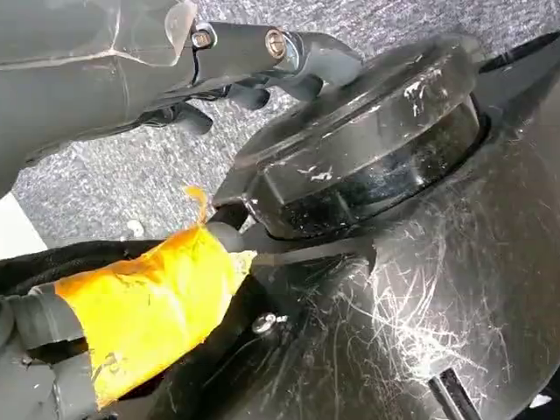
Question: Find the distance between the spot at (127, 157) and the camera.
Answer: About 79.0 cm

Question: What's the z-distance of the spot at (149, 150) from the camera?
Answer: About 76.3 cm

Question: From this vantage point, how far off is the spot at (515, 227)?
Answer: About 12.9 cm

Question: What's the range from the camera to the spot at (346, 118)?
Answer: About 11.8 cm

